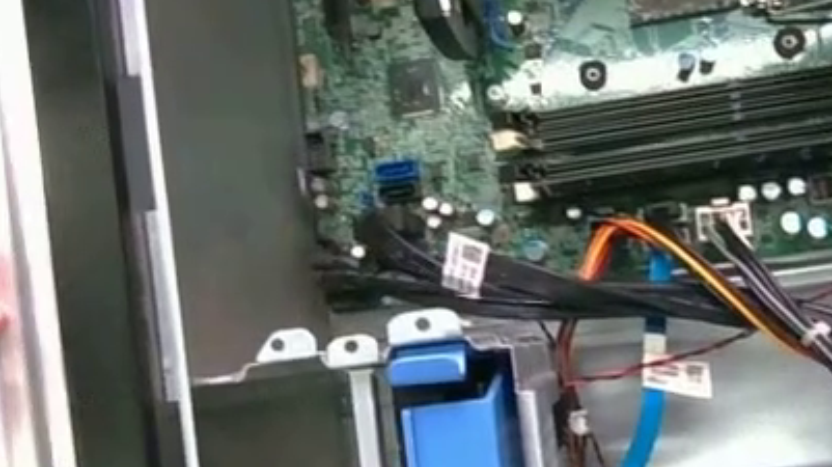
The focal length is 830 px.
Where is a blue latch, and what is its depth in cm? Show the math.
Position in the image: (451, 387)
Opposite edges: (403, 438), (517, 419)
Size in the image = sqrt((517 - 403)^2 + (438 - 419)^2) = 116 px
Actual size ≈ 2.9 cm
Depth = focal length * actual size / size in the image = 830 * 2.9 / 116 = 20.8 cm
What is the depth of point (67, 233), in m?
0.188
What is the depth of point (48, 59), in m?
0.188
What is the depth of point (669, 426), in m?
0.339
